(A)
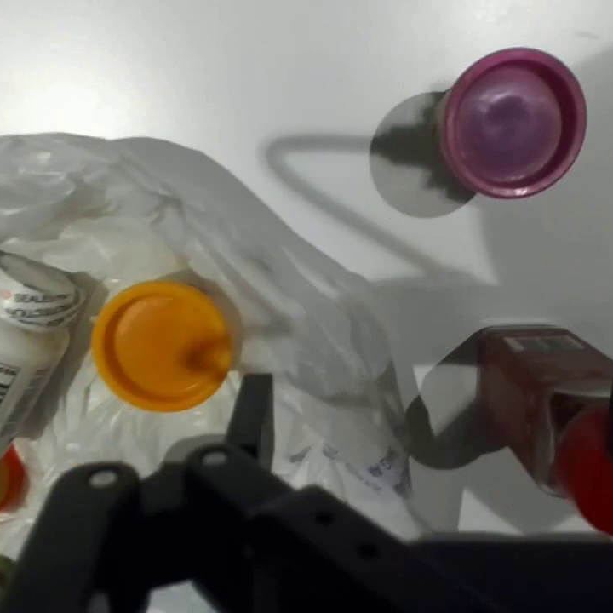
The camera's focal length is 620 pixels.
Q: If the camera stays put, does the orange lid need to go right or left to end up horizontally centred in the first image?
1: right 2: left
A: 1
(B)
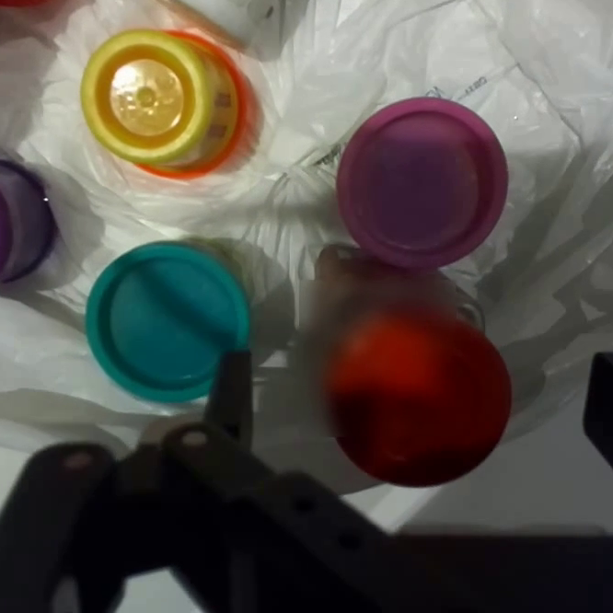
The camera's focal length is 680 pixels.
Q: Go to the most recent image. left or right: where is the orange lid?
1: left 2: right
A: 2
